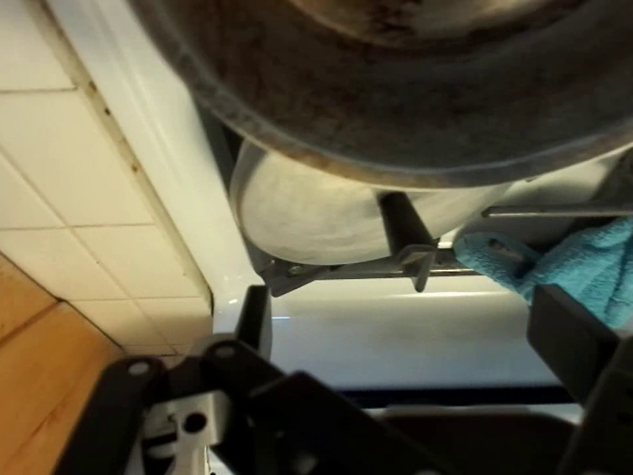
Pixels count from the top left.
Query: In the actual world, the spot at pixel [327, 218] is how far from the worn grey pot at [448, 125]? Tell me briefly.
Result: Close to 9.6 cm.
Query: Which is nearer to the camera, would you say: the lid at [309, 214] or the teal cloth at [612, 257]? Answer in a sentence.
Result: The lid is closer to the camera.
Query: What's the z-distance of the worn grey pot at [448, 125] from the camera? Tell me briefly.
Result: Depth: 16.1 cm.
